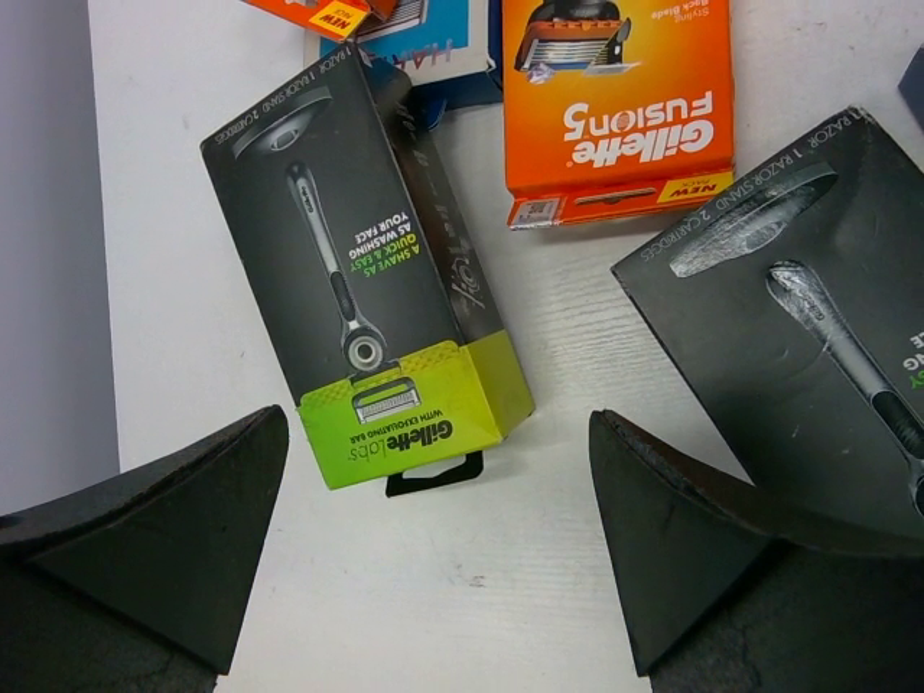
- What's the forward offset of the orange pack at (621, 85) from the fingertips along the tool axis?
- Roughly 16.9cm
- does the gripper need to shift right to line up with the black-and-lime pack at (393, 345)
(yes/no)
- No
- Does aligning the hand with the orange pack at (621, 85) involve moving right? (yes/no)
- Yes
